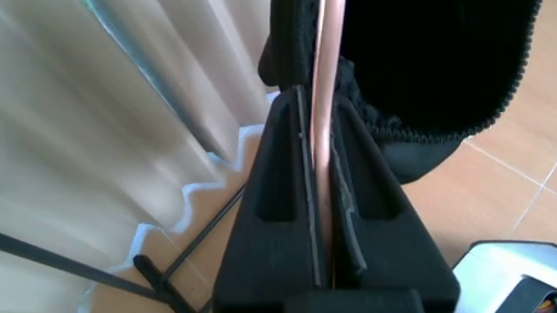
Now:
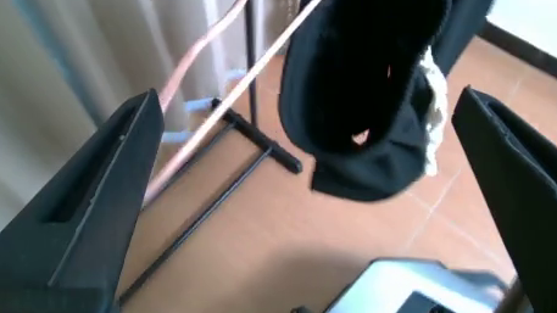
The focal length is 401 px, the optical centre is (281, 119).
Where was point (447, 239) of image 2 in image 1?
out of view
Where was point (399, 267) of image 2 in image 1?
[506, 250]
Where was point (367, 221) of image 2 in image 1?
[466, 200]
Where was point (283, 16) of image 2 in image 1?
out of view
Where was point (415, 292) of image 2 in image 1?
[527, 277]
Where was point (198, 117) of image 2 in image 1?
hidden
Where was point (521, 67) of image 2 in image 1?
out of view
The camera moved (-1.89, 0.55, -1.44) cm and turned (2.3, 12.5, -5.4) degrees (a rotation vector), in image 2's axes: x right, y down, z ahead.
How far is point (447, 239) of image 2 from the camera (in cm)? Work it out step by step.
In image 1: out of view, so can't triangulate
Depth by eye ≈ 120.2 cm
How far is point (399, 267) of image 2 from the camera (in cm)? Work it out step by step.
In image 1: (506, 250)
Lens distortion: small
Corrected for the turn = (506, 250) rotated by (-2.3, -12.5, 5.4) degrees = (392, 271)
Shift in x = 392 - 399 = -7 px, too small to triangulate
Depth by eye ≈ 90.5 cm
